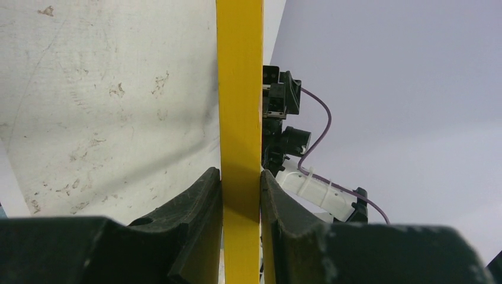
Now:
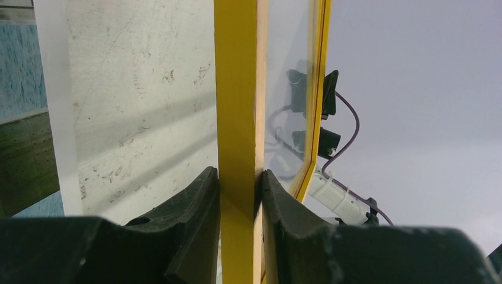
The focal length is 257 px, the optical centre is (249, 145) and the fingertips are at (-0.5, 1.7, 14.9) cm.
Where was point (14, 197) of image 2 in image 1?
out of view
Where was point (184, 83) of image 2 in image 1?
[139, 94]
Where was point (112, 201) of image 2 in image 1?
[75, 212]
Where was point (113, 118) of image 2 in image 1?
[56, 134]
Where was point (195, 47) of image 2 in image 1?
[144, 59]
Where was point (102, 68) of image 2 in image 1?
[29, 89]
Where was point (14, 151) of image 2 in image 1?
out of view
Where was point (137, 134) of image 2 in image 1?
[90, 147]
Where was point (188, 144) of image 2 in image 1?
[160, 152]
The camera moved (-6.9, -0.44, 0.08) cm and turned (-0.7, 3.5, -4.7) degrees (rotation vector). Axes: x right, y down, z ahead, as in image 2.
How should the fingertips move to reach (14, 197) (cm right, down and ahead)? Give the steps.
Match in image 1: out of view, so can't triangulate
Depth by eye ≈ 15.4 cm
Right of the camera ≈ -14.3 cm
Down from the camera ≈ 3.2 cm
Offset = (right, down, depth) - fingertips = (-14.3, 3.2, 15.4) - (-0.5, 1.7, 14.9) = (-13.8, 1.5, 0.5) cm
Between the fingers? no
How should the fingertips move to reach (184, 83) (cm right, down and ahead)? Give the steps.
Match in image 1: (139, 94)
Lens distortion: small
With the camera's turn undone = (139, 94) rotated by (0.7, -3.5, 4.7) degrees = (124, 79)
Disparity in x = 124 - 184 = -60 px
Pixels from centre = 124 - 249 = -125 px
Depth = (focal length * move right - pixels from centre * move ahead) / disparity = (257 * (-6.9) - (-125) * 0.08) / (-60) = (-1773.3 - (-10)) / (-60) = -1763.3 / (-60) = 29.4 cm
Right of the camera = (x - centre x) * depth / focal length = (184 - 249) * 29.4 / 257 = -7.4 cm
Down from the camera = (y - centre y) * depth / focal length = (83 - 145) * 29.4 / 257 = -7.1 cm
Offset = (right, down, depth) - fingertips = (-7.4, -7.1, 29.4) - (-0.5, 1.7, 14.9) = (-6.9, -8.8, 14.5) cm
Between the fingers? no
